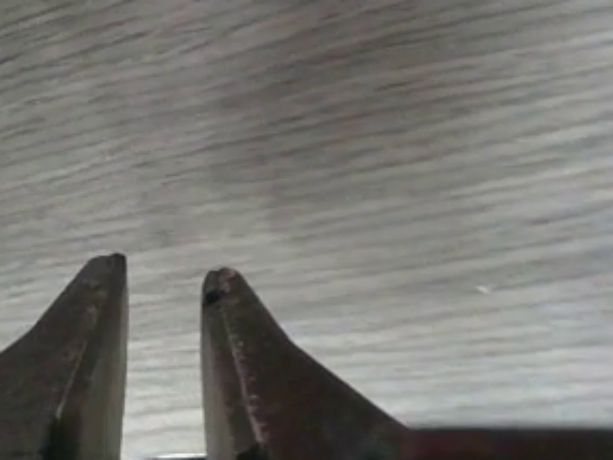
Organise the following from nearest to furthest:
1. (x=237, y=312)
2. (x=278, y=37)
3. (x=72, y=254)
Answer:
(x=237, y=312) → (x=278, y=37) → (x=72, y=254)

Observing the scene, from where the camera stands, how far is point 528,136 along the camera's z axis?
139 mm

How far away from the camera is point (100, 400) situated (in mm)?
108

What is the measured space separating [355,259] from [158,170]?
36mm

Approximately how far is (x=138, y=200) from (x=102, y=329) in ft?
0.164

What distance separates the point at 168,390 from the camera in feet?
0.597

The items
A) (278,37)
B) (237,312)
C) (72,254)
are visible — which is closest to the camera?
(237,312)

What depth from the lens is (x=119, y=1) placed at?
0.471 feet

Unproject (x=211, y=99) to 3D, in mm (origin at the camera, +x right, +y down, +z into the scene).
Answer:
(-16, -21, 148)

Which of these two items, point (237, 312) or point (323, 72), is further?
point (323, 72)

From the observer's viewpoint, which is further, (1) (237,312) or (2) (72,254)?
(2) (72,254)

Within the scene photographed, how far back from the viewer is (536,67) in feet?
0.439

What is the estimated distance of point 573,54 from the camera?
5.19 inches

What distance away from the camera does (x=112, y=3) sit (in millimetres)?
144

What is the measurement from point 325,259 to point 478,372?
0.032m

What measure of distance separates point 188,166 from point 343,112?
0.029 m

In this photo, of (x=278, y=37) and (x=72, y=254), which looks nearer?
(x=278, y=37)

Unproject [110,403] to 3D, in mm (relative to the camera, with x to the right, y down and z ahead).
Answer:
(-27, 24, 127)

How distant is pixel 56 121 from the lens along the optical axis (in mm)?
158

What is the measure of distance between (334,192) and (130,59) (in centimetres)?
3.9

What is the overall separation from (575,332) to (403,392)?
0.031 m

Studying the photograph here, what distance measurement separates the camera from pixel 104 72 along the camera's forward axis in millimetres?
150

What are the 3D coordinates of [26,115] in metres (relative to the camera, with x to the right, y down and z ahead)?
(-0.049, -0.020, 0.158)
